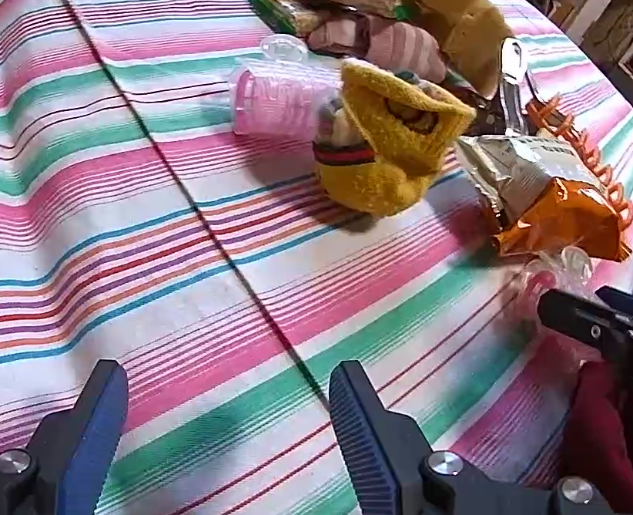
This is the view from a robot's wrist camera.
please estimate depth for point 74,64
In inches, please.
Approx. 8.4in
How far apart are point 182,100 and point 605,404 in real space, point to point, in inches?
Approx. 10.7in
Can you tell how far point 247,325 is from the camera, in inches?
Approx. 7.0in
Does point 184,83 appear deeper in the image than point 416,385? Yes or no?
Yes
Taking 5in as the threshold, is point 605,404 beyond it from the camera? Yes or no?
Yes
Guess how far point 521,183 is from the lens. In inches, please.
Approx. 9.2in
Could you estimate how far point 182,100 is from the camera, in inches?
Approx. 9.1in
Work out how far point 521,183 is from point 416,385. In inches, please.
Approx. 4.7in
